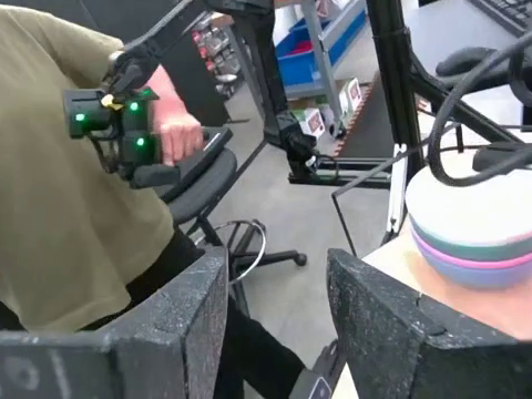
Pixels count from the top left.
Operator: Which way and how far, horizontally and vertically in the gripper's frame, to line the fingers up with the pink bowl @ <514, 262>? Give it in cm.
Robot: 27.1 centimeters to the right, then 13.2 centimeters down
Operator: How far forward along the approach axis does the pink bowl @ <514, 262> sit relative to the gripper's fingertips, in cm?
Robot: 22.8 centimeters
